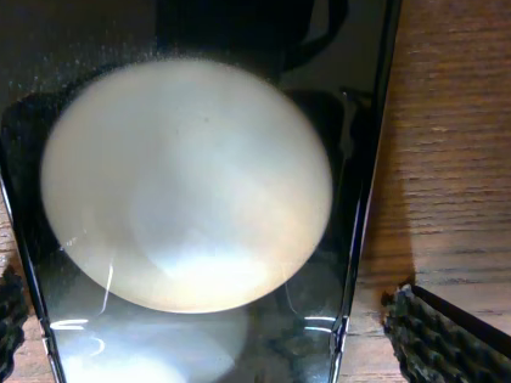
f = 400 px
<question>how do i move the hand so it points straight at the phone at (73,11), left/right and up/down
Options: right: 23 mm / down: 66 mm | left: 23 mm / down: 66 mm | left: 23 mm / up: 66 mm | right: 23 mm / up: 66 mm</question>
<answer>left: 23 mm / up: 66 mm</answer>
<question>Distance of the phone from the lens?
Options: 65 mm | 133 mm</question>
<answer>65 mm</answer>
